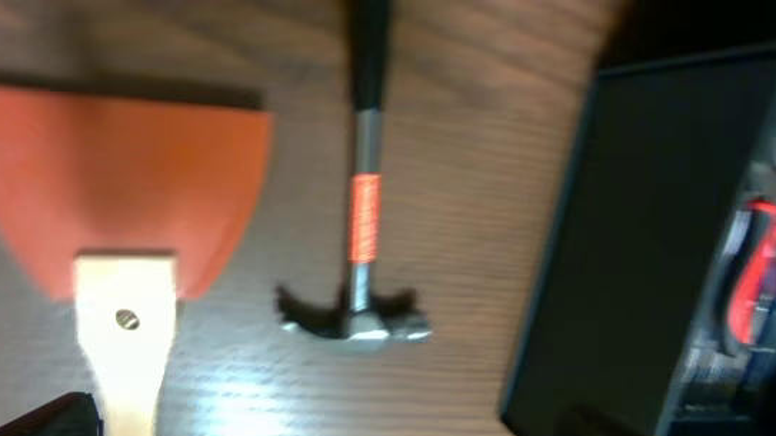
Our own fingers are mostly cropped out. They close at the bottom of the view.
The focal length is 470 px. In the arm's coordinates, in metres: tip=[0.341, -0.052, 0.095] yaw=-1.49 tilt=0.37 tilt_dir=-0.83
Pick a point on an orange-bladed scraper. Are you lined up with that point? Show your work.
Orange-bladed scraper: at (116, 179)
Going straight down, the gripper lands at: (251, 280)
Error right in the image ≈ -0.047 m
Error up in the image ≈ 0.044 m
Image right, in the arm's axes = (cos(yaw), sin(yaw)) = (cos(-1.49), sin(-1.49)) = (0.081, -0.997)
Image up, in the arm's axes = (-sin(yaw), cos(yaw)) = (0.997, 0.081)
Move = error right · image right + error up · image up = -0.047 · (0.081, -0.997) + 0.044 · (0.997, 0.081) = (0.040, 0.050) m
New position = tip + move = (0.341, -0.052) + (0.040, 0.050) = (0.381, -0.002) m
Distance to move = √(0.040² + 0.050²) = 0.064 m
Lined up (within 0.02 m)? 0.064 ≥ 0.02, so no
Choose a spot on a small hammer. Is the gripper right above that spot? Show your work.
Small hammer: at (370, 322)
Going straight down, the gripper lands at: (251, 280)
Error right in the image ≈ 0.049 m
Error up in the image ≈ -0.017 m
Image right, in the arm's axes = (cos(yaw), sin(yaw)) = (cos(-1.49), sin(-1.49)) = (0.081, -0.997)
Image up, in the arm's axes = (-sin(yaw), cos(yaw)) = (0.997, 0.081)
Move = error right · image right + error up · image up = 0.049 · (0.081, -0.997) + (-0.017) · (0.997, 0.081) = (-0.013, -0.050) m
New position = tip + move = (0.341, -0.052) + (-0.013, -0.050) = (0.328, -0.102) m
Distance to move = √((-0.013)² + (-0.050)²) = 0.052 m
Lined up (within 0.02 m)? 0.052 ≥ 0.02, so no
